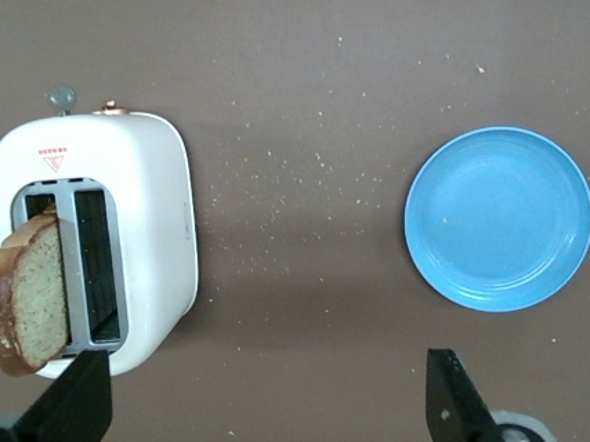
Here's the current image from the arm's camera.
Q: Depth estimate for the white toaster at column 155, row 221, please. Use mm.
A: Approximately 456 millimetres
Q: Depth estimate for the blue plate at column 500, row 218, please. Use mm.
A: Approximately 579 millimetres
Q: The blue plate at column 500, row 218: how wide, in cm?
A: Approximately 19.9 centimetres
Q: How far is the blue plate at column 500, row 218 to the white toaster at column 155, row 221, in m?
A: Approximately 0.361 metres
